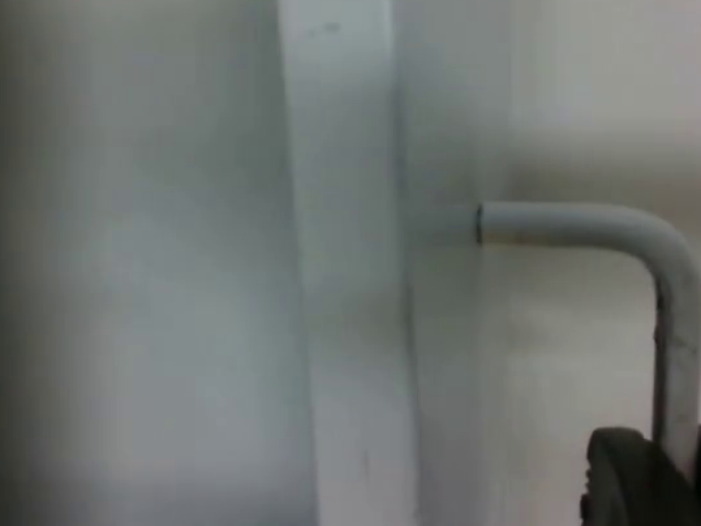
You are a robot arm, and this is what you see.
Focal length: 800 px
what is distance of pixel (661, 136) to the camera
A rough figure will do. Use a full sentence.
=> The image puts pixel (661, 136) at a depth of 0.14 m.
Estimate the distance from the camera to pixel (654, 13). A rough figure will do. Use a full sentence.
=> The distance from the camera to pixel (654, 13) is 0.13 m.
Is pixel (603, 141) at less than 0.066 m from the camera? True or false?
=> False
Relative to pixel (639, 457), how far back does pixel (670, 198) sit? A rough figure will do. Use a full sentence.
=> How much farther pixel (670, 198) is than pixel (639, 457) from the camera: 0.03 m.
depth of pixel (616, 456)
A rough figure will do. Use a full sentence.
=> Seen from the camera, pixel (616, 456) lies at a depth of 0.11 m.
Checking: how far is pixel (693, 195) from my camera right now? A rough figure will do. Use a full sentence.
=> Looking through the camera, pixel (693, 195) is about 0.14 m away.
